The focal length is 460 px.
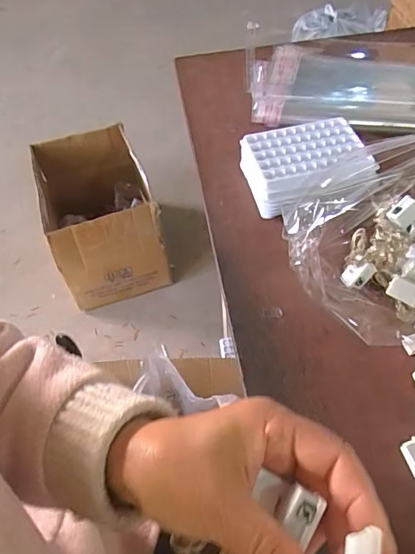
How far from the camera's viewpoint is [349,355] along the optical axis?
39.7cm

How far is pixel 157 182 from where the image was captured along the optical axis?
180.8 cm

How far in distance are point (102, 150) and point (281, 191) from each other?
1012mm

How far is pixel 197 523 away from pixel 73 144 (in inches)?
50.33

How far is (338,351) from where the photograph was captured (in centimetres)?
40.1

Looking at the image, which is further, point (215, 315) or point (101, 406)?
point (215, 315)

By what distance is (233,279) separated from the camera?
1.466 ft

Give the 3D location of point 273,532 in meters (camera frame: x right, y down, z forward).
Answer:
(0.028, 0.109, 0.199)

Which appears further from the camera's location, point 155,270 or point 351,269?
point 155,270

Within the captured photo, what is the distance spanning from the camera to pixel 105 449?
248 mm

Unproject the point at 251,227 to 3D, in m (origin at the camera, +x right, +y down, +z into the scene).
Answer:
(0.047, -0.053, 0.490)

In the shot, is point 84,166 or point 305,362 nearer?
point 305,362

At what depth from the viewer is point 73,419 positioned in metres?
0.27

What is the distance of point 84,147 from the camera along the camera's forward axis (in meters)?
1.35

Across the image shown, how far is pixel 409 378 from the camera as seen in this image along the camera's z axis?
1.229 feet

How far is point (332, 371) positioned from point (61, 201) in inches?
48.00

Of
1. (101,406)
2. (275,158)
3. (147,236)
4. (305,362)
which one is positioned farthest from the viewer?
(147,236)

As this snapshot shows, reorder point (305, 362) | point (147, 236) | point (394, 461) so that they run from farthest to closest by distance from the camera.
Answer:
point (147, 236), point (305, 362), point (394, 461)

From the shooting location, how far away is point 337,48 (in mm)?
698

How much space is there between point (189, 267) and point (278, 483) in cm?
116.8

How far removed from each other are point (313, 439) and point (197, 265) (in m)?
1.17

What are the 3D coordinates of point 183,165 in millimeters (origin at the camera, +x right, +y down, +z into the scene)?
(-93, -435, 1787)

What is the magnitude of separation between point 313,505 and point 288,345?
20.8 centimetres
